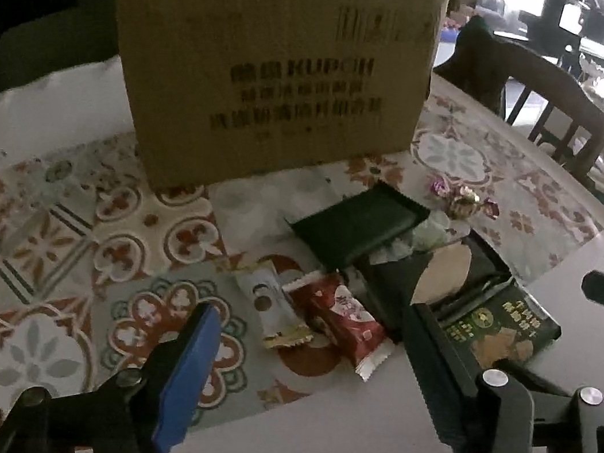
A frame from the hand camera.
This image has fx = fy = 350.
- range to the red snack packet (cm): 17.7
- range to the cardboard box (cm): 21.6
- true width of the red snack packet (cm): 2.4
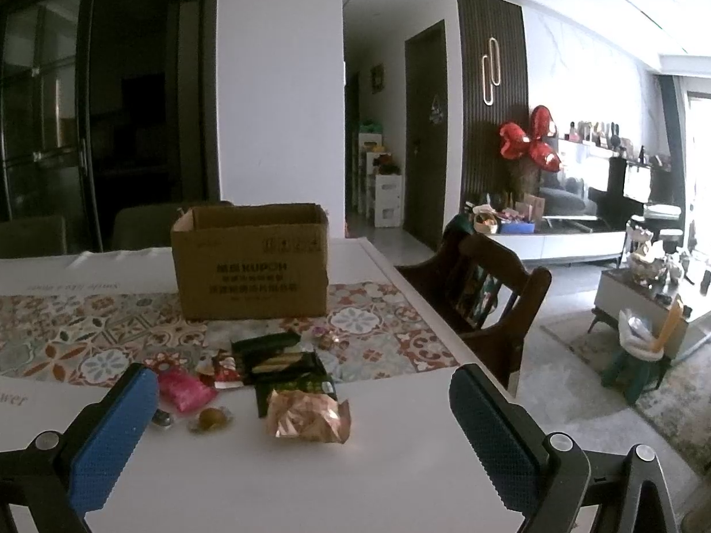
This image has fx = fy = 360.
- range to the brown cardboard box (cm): 50.9
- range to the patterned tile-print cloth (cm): 47.0
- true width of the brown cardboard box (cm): 22.7
